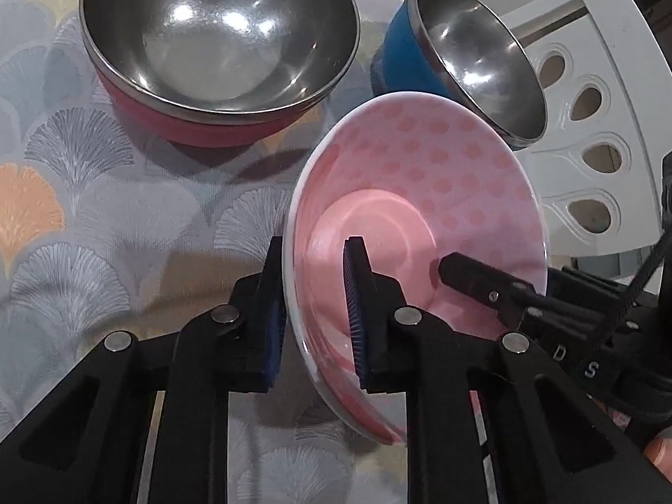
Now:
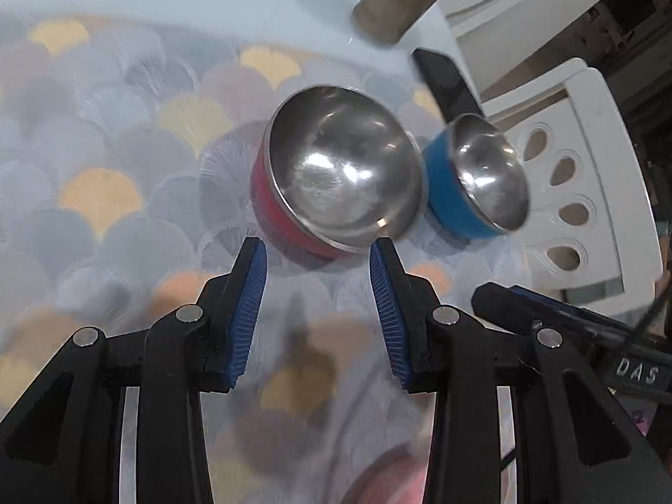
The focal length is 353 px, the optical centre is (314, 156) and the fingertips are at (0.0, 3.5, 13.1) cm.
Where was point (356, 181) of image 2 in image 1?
[247, 34]
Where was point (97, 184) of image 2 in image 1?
out of view
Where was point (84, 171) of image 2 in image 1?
out of view
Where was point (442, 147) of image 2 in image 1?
[405, 18]
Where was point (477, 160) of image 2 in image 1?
[464, 49]
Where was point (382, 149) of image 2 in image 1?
out of view
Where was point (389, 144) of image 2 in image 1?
out of view
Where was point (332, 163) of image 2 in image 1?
[211, 11]
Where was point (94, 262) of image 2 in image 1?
out of view
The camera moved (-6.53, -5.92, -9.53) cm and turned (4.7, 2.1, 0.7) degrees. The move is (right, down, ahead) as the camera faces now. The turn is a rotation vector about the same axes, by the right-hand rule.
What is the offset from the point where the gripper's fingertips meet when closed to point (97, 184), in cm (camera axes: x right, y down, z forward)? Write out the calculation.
In image 1: out of view, so can't triangulate
Depth ≈ 20.2 cm
Right of the camera ≈ -14.4 cm
Down from the camera ≈ 1.9 cm
From the fingertips = (right, down, depth) − fingertips = (-14.4, 1.9, 20.2) − (0.0, 3.5, 13.1) = (-14.4, -1.6, 7.1) cm
Between the fingers? no
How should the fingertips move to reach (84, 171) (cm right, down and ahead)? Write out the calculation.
In image 1: out of view, so can't triangulate
Depth ≈ 20.1 cm
Right of the camera ≈ -15.4 cm
Down from the camera ≈ 1.0 cm
From the fingertips = (right, down, depth) − fingertips = (-15.4, 1.0, 20.1) − (0.0, 3.5, 13.1) = (-15.4, -2.5, 7.0) cm
Between the fingers? no
